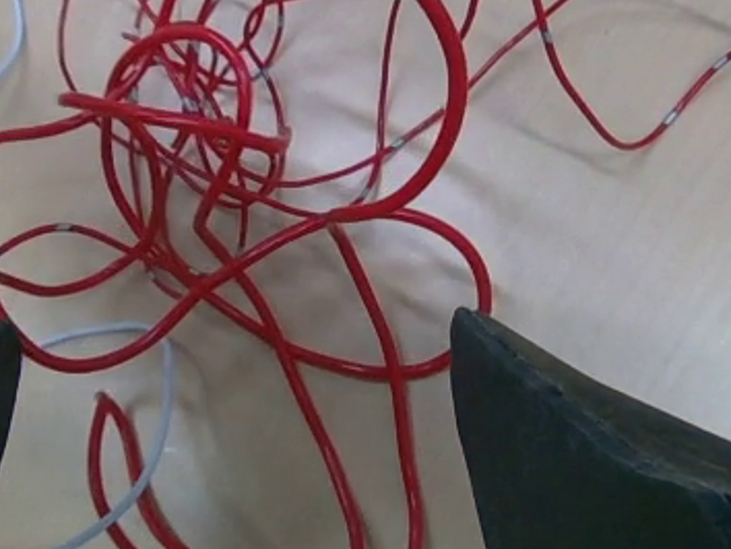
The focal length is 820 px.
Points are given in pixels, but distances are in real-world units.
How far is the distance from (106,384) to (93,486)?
0.080 ft

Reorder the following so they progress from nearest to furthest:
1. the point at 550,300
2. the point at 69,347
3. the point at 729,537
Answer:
the point at 729,537
the point at 550,300
the point at 69,347

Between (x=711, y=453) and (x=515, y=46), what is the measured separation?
0.122 m

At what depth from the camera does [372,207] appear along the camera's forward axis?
0.147 meters

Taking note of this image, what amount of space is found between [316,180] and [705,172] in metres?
0.082

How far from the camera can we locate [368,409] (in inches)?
7.20

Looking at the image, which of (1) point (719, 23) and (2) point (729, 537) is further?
(1) point (719, 23)

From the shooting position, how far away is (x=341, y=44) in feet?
0.648

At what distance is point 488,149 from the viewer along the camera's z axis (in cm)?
18.6

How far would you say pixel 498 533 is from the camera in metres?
0.130

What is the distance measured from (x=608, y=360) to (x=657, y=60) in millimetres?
65

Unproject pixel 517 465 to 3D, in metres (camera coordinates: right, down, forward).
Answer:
(0.021, 0.026, 0.119)

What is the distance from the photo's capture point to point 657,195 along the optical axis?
0.583ft

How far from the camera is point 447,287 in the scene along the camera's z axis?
0.183m

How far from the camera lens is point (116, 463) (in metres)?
0.193

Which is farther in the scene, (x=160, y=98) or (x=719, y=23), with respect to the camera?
(x=160, y=98)

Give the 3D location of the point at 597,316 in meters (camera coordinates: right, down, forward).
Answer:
(0.047, 0.008, 0.176)

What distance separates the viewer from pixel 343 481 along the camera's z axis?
0.181 metres

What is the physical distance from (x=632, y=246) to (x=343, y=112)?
0.071 m

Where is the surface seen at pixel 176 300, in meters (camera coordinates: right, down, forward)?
(-0.046, 0.006, 0.196)

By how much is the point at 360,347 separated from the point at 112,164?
0.253ft

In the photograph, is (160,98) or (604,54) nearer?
(604,54)

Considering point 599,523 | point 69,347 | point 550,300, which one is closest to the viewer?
point 599,523
